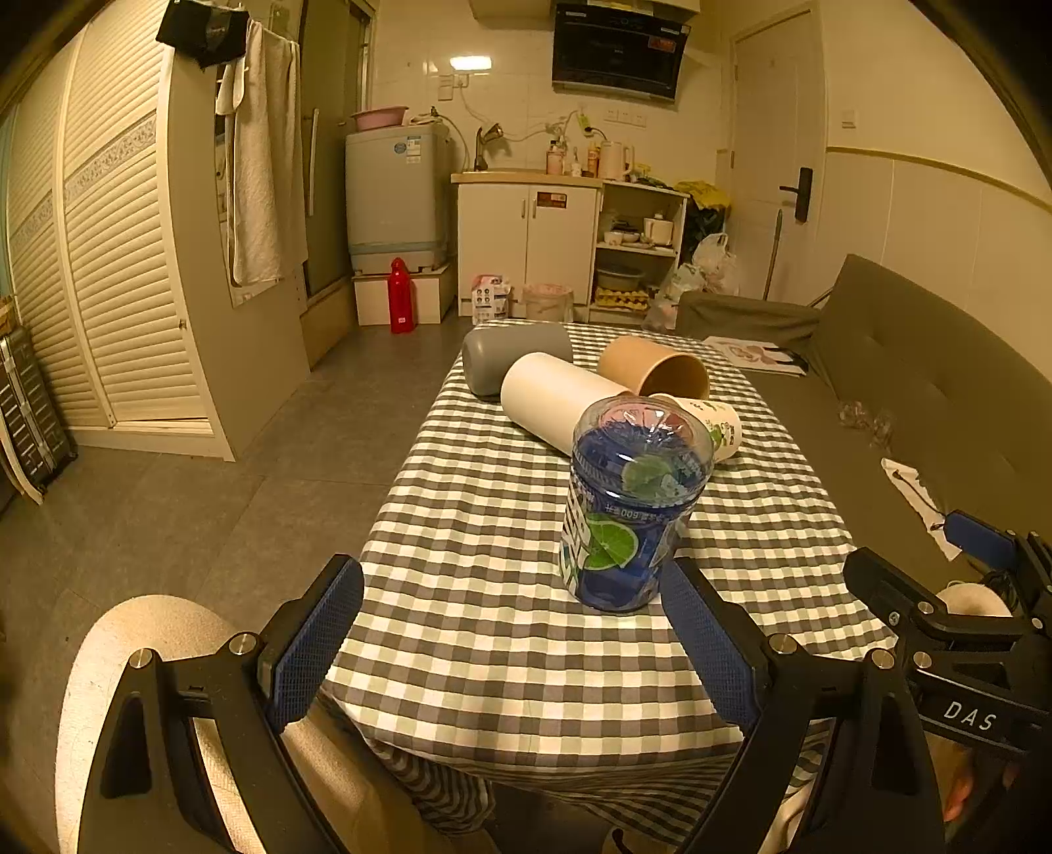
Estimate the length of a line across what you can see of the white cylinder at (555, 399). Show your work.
Actual size ≈ 6.7 cm
Opposite edges: (534, 434), (576, 366)
Size in pixels = √((576 − 534)² + (434 − 366)²) = 80 px
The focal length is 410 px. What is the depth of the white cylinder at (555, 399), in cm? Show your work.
Distance = focal length × actual size ÷ size in pixels = 410 × 6.7 ÷ 80 = 34.3 cm
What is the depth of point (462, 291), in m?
2.05
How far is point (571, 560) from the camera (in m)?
0.22
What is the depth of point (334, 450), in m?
1.16
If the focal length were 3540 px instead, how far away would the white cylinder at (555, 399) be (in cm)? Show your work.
Distance = focal length × actual size ÷ size in pixels = 3540 × 6.7 ÷ 80 = 296.5 cm
